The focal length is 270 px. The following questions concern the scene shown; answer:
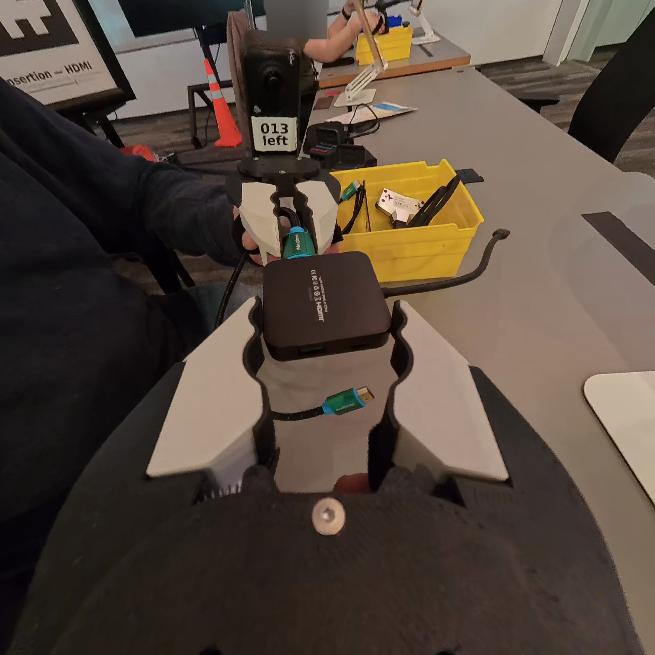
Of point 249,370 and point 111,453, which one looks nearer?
point 111,453

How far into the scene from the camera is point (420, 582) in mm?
42

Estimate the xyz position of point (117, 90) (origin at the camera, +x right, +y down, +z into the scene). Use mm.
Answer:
(-440, -498, 577)

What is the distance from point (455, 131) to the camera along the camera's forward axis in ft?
2.774

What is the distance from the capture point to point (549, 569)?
4.7 cm

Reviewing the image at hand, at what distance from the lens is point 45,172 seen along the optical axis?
31.0cm

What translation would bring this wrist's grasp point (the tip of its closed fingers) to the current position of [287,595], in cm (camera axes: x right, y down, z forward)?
(-0.6, 5.5, -11.2)

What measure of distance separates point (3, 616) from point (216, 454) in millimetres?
300

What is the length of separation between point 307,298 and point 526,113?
3.865 feet

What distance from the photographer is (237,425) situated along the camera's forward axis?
7.0 cm

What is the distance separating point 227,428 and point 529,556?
0.216ft

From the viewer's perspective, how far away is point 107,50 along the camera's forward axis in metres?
0.544

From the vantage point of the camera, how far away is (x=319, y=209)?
0.195 m

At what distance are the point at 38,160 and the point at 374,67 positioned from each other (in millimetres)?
1397

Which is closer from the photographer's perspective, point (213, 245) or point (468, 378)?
point (468, 378)

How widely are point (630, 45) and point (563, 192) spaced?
0.847m

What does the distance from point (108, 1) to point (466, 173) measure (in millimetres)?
5116

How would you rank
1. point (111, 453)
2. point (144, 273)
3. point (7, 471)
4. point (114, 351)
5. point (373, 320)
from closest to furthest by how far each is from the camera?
point (111, 453) < point (373, 320) < point (7, 471) < point (114, 351) < point (144, 273)

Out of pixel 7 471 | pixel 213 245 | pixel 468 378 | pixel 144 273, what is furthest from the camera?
pixel 144 273

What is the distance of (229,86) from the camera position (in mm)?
3084

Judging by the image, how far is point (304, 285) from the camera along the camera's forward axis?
143mm

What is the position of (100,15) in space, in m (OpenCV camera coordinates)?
(-2.692, -3.703, 3.258)

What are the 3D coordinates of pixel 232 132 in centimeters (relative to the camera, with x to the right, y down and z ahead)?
(-105.4, -216.7, 305.9)

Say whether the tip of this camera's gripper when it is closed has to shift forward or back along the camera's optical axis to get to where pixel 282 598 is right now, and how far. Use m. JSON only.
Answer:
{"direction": "back", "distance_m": 0.112}

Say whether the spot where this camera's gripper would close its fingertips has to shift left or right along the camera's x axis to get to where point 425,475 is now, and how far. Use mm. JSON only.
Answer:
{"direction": "right", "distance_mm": 23}

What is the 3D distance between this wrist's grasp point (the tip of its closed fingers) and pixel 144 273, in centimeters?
207.2

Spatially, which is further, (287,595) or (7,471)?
(7,471)
